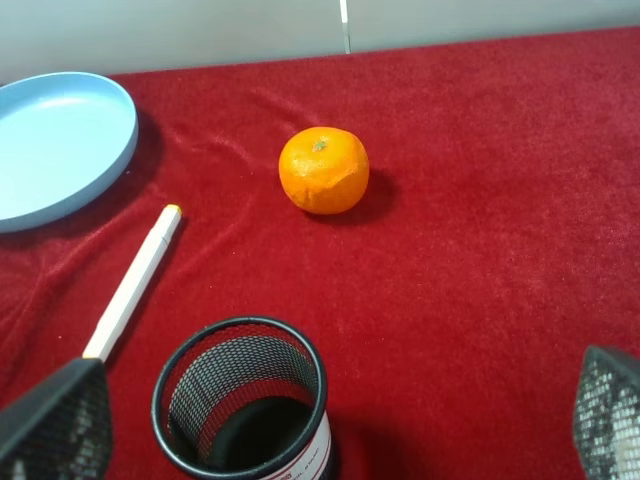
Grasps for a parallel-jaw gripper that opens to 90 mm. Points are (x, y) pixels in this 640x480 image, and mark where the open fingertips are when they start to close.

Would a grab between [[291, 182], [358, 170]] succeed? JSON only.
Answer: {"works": false, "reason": "too_narrow"}

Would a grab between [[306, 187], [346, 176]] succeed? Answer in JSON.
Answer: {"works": false, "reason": "too_narrow"}

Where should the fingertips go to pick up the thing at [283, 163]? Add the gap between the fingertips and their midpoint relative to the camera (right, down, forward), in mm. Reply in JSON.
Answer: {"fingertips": [[271, 186], [379, 169]], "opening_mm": 90, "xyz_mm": [6, -54, 494]}

